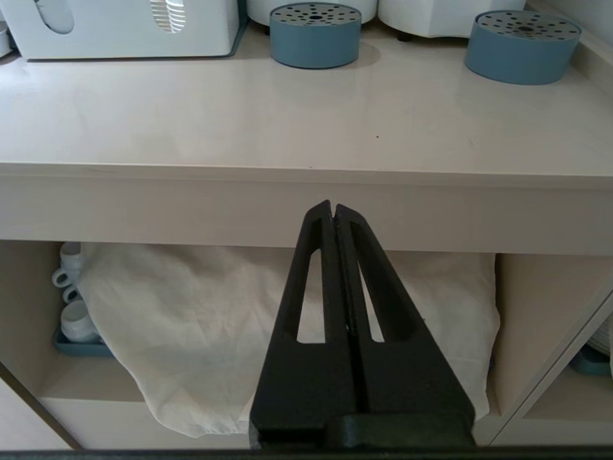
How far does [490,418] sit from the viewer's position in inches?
27.24

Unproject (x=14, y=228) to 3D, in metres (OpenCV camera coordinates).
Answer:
(-0.304, -0.002, 0.424)

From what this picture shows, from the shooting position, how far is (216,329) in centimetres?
67.8

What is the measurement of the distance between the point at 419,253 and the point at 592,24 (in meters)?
0.386

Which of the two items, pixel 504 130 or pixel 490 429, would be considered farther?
pixel 490 429

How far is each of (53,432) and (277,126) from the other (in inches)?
29.33

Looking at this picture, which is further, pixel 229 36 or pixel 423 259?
pixel 423 259

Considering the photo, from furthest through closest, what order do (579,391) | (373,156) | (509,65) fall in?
(579,391) > (509,65) > (373,156)

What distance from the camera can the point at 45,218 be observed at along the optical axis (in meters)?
0.411

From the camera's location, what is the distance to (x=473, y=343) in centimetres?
67.7

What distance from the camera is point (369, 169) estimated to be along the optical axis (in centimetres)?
35.7

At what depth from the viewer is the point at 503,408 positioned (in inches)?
26.69

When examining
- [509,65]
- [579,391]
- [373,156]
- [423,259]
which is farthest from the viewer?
[579,391]

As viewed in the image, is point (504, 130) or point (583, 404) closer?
point (504, 130)

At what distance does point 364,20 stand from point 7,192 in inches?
20.08

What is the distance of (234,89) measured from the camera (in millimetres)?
475

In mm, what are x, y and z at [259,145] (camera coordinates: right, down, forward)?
(-44, -79, 386)

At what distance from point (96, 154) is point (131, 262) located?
13.71 inches

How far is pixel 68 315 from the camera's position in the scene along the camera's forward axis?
72.8 centimetres

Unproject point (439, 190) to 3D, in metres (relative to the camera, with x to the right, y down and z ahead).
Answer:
(0.116, -0.035, 0.367)

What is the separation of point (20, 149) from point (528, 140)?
474 mm

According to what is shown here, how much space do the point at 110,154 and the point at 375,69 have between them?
0.329m

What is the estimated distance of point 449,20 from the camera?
55.2cm
